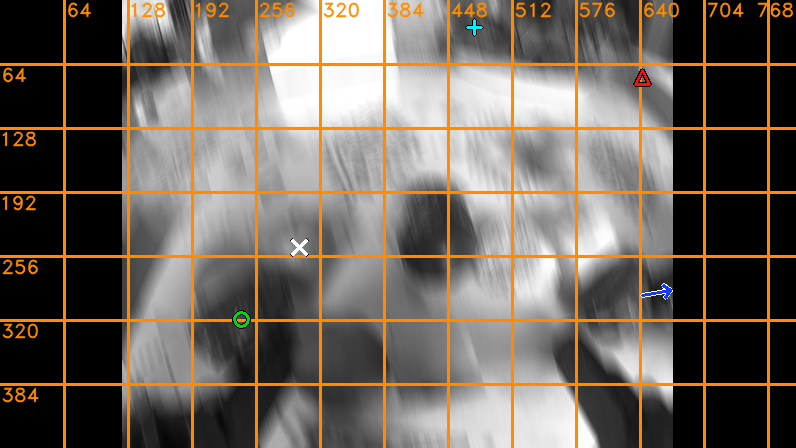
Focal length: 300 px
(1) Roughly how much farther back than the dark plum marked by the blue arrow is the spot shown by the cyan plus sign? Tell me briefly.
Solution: It's 185 millimetres farther away.
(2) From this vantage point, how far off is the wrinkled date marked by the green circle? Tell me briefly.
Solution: I'd estimate 83 millimetres.
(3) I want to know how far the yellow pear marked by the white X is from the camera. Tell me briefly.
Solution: It's 114 millimetres away.
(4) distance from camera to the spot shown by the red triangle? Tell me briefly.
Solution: About 248 millimetres from the camera.
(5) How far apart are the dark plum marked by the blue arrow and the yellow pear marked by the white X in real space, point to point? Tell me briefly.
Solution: Approximately 161 millimetres.
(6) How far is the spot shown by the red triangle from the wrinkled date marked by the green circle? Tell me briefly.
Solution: Close to 454 millimetres.
